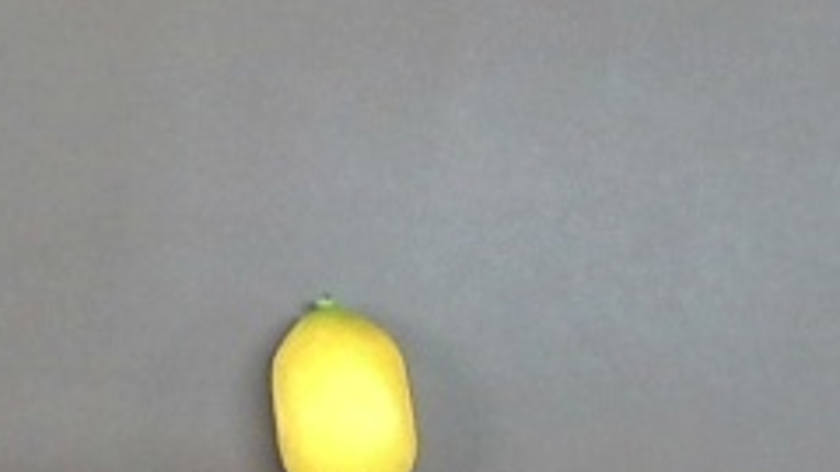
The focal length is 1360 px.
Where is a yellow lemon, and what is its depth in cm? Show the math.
Position in the image: (348, 438)
Edges: (274, 405), (411, 405)
Apparent span = 411 − 274 = 137 px
True span ≈ 5.7 cm
Depth = focal length × true span / apparent span = 1360 × 5.7 / 137 = 56.6 cm
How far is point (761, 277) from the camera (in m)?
0.60
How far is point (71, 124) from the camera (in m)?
0.60
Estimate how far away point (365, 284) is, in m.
0.60
